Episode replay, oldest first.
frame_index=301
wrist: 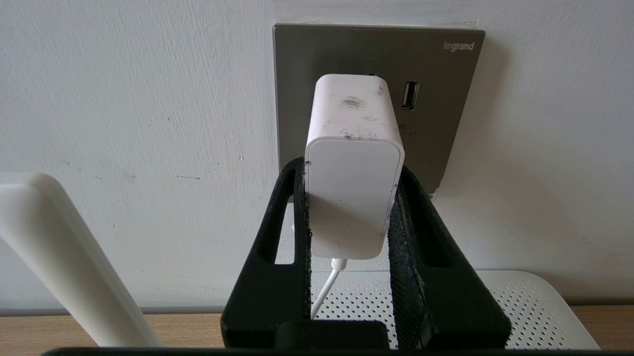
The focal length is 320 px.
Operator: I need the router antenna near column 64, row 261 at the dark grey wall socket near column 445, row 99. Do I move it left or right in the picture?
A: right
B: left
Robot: A
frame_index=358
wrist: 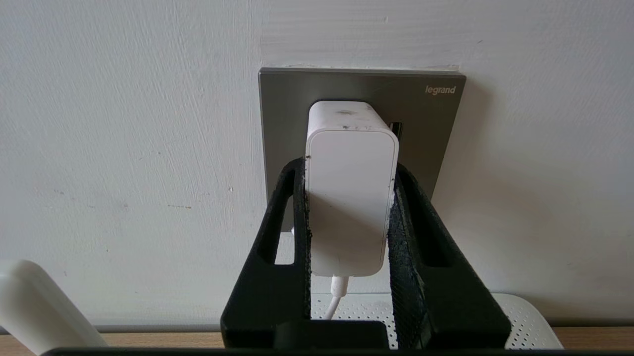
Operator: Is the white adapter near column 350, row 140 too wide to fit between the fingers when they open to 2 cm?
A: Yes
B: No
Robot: A
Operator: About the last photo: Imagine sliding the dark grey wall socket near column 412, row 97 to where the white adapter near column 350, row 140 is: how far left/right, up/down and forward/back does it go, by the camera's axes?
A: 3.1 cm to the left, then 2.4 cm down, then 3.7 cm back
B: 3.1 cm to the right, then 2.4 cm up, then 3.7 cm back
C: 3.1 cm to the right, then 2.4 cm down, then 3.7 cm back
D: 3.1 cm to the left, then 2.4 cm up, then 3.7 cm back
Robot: A
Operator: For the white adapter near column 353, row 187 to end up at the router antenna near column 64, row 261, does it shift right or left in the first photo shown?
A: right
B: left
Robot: B
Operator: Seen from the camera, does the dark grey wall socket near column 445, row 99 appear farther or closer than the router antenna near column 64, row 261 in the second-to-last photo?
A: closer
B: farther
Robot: B
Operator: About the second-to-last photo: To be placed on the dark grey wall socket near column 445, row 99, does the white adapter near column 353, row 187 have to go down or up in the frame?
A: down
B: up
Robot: B
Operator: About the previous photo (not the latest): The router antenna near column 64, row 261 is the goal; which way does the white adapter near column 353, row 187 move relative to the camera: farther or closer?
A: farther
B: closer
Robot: B
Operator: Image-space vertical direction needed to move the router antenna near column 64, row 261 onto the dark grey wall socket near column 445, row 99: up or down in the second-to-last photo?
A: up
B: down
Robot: A
